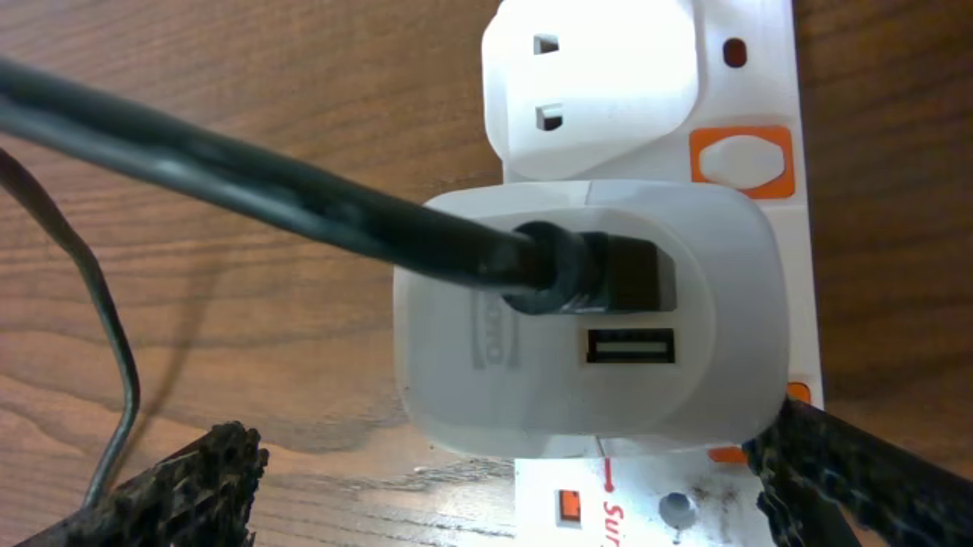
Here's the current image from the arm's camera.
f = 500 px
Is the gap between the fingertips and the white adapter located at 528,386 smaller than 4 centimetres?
Yep.
